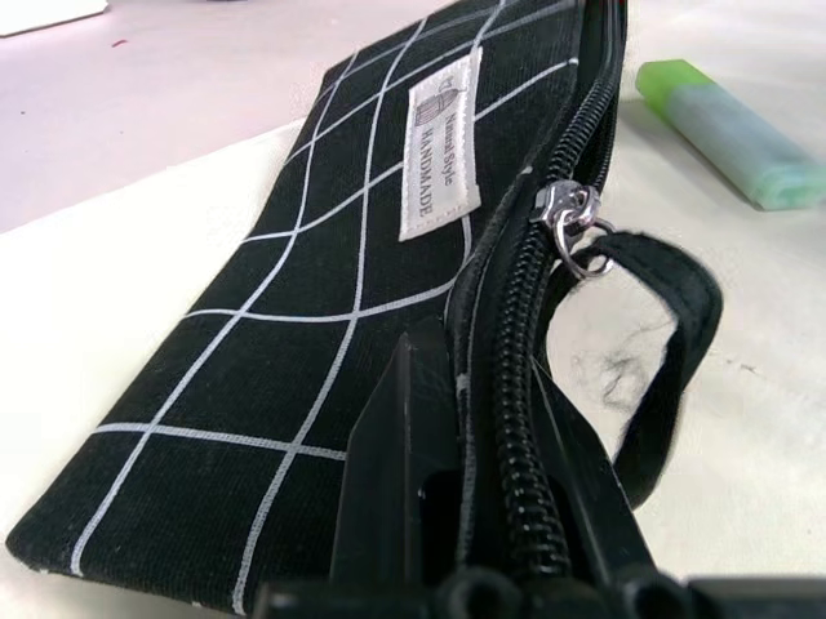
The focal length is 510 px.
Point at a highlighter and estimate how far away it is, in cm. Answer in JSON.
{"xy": [767, 167], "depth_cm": 20.3}
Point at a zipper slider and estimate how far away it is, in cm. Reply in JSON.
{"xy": [565, 206], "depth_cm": 8.2}
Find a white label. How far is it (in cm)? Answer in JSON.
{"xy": [440, 192], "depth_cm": 13.4}
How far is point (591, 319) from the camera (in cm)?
17.1
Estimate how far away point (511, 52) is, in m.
0.14
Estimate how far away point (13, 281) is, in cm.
18.6
